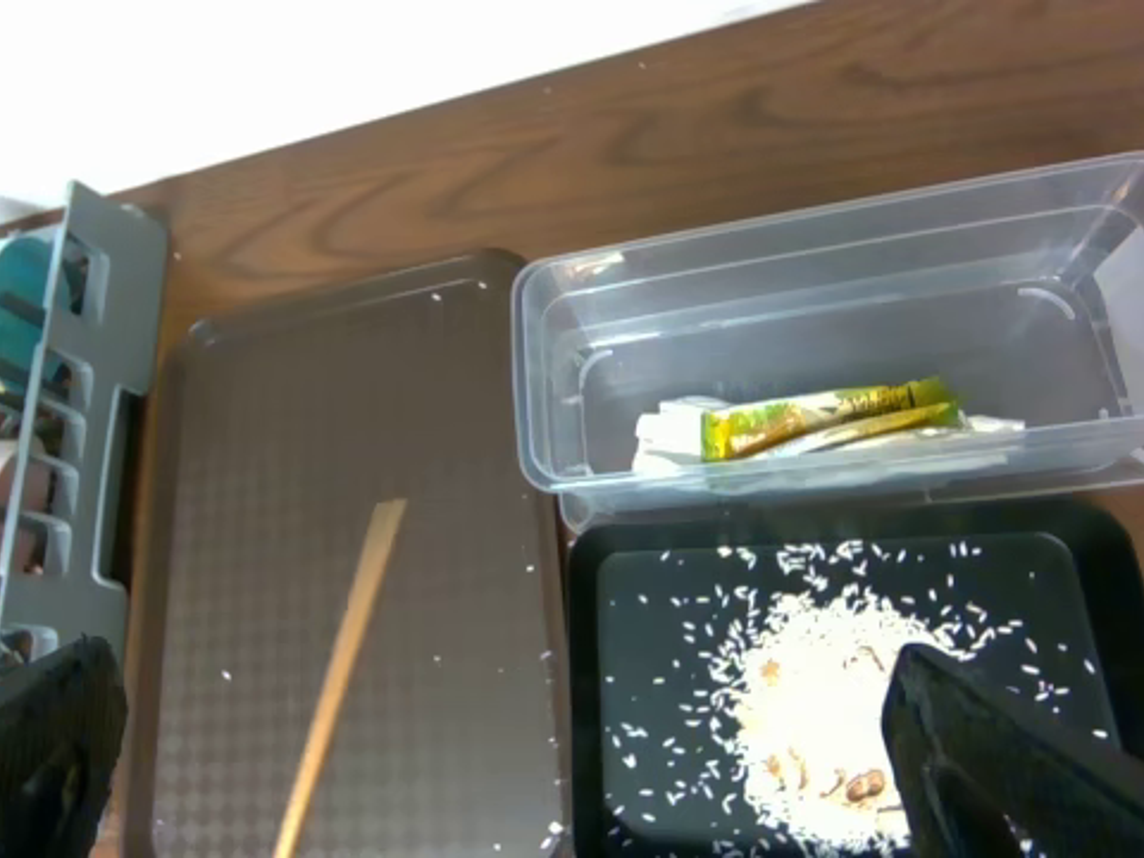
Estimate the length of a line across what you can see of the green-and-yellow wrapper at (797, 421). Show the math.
Real size ~ 13.1 cm
Endpoints: (700, 438), (952, 396)
Size in the image = sqrt((952 - 700)**2 + (438 - 396)**2) = 255 px
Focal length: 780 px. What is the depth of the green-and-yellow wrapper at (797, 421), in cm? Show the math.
Depth = focal length * real size / size in the image = 780 * 13.1 / 255 = 40.1 cm
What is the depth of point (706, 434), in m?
0.434
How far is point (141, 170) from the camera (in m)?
0.684
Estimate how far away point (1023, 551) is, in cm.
39.7
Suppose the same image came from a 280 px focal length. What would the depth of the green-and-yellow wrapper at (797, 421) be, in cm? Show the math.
Depth = focal length * real size / size in the image = 280 * 13.1 / 255 = 14.4 cm
